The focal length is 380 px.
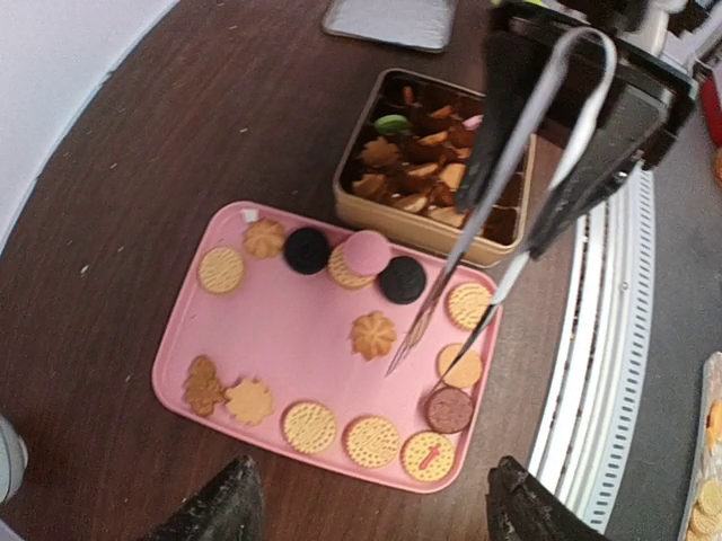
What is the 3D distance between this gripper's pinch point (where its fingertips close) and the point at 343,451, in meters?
0.251

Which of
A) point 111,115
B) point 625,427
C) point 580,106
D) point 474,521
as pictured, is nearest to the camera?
point 580,106

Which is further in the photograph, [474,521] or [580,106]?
[474,521]

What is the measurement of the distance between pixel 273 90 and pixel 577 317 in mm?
455

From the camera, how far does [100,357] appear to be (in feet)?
1.082

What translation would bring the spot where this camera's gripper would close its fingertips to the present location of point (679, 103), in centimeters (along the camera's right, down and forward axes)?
(12.8, -12.8, 1.7)

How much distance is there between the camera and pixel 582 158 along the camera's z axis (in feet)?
0.398

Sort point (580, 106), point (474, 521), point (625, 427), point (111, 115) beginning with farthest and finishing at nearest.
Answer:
point (111, 115), point (625, 427), point (474, 521), point (580, 106)

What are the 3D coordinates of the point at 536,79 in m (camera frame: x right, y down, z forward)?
(0.069, -0.085, 0.134)

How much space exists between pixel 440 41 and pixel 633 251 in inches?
15.62

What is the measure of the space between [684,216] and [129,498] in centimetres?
79.1

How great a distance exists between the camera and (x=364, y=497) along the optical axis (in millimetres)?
315

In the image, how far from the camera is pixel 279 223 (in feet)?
1.236

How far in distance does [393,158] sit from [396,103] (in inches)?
2.89

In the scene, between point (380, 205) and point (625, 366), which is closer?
point (380, 205)

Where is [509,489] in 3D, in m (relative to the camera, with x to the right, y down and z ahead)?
(0.033, 0.050, 0.079)

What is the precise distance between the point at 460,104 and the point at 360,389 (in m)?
0.322

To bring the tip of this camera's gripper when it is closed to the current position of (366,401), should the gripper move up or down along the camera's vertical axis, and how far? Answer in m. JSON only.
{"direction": "down", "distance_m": 0.056}

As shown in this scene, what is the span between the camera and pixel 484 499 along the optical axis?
0.320m

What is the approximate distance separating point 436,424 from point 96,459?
13.93 inches

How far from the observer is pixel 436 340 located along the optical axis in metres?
0.357

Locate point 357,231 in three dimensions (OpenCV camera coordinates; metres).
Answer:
(-0.014, -0.052, 0.384)

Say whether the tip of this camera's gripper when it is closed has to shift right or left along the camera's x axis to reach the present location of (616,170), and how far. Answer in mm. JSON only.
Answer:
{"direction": "right", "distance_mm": 91}

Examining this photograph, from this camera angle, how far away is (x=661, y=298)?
0.387 meters

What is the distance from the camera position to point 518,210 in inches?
13.68

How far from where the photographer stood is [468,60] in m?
0.472

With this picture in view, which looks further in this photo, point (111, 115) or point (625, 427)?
point (111, 115)
